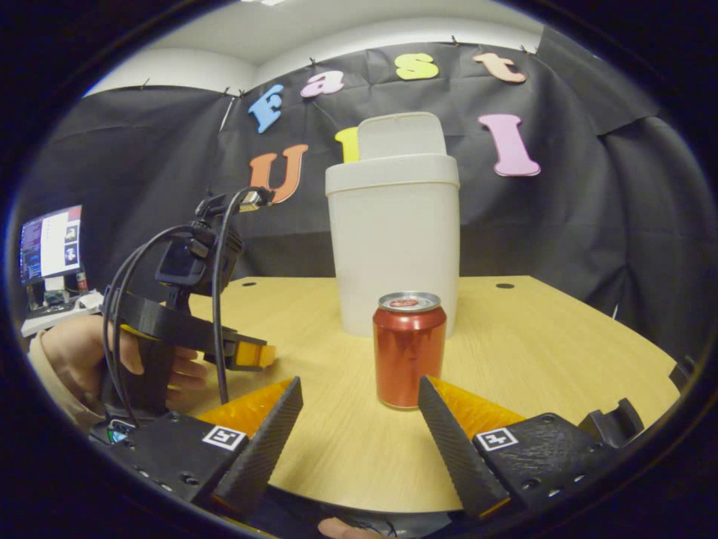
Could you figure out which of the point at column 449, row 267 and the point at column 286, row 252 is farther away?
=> The point at column 286, row 252
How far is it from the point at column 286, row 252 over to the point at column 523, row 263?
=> Roughly 88.8 cm
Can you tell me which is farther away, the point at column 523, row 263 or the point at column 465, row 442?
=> The point at column 523, row 263
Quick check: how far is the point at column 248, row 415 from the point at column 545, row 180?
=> Roughly 92.1 cm
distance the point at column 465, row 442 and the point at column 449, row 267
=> Roughly 26.9 cm
